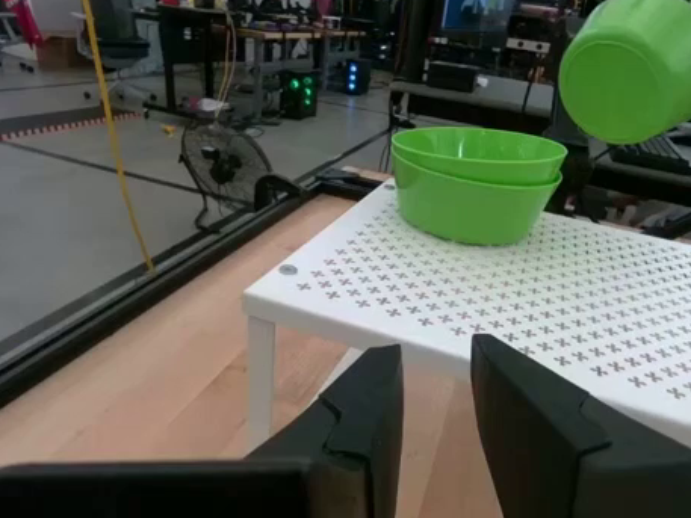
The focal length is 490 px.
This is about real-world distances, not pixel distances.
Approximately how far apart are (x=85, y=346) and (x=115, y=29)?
3.991m

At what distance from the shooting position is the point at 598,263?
0.298m

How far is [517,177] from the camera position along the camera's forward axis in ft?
0.982

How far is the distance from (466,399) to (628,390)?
25.0 centimetres

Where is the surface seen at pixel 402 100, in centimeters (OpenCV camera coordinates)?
(15.2, -41.4, 127.3)

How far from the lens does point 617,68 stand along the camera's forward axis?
0.419 meters

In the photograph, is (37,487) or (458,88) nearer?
(37,487)

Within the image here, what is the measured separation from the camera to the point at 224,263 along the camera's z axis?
602mm

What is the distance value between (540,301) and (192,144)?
2.455 meters

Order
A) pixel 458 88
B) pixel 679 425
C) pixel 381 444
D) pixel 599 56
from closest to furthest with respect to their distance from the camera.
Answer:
1. pixel 381 444
2. pixel 679 425
3. pixel 599 56
4. pixel 458 88

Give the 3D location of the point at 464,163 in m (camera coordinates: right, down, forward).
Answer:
(0.073, -0.058, 0.294)

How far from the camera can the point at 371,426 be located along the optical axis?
6.6 centimetres

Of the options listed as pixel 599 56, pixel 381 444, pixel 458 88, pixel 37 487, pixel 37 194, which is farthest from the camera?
pixel 37 194

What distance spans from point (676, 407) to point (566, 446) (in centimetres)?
16.3

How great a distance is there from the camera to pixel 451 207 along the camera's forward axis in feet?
0.989

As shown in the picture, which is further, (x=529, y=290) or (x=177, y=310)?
(x=177, y=310)

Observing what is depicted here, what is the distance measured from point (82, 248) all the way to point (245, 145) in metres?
0.841

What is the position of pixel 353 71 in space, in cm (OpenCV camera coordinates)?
(7.3, -163.8, 430.2)

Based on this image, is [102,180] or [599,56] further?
[102,180]

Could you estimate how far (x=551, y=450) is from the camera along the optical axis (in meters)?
0.063

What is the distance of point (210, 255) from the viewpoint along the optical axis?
0.591 metres

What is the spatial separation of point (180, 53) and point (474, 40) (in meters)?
2.913

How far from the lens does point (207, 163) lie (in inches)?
96.62
